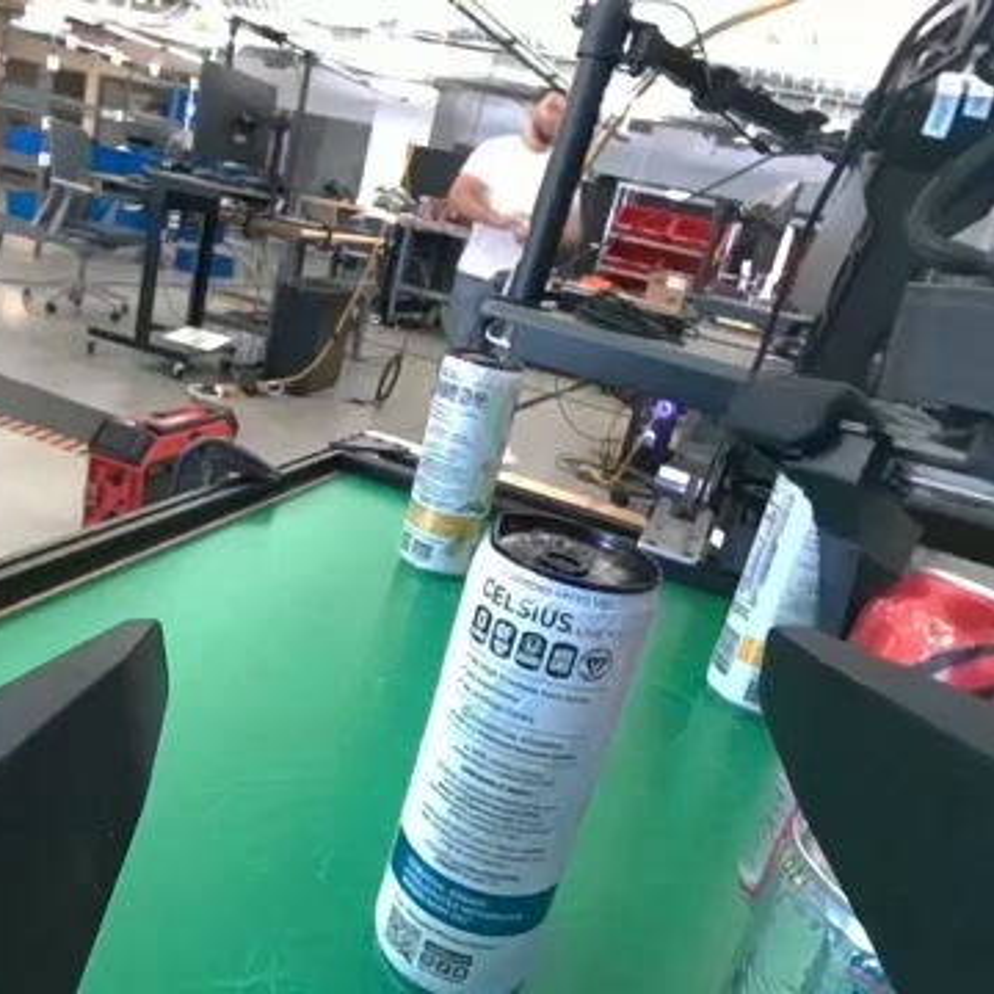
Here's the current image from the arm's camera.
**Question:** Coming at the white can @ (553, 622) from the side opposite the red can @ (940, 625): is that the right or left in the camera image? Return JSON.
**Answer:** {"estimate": "left"}

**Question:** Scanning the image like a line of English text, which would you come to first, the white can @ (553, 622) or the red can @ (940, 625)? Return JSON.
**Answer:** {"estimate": "the white can"}

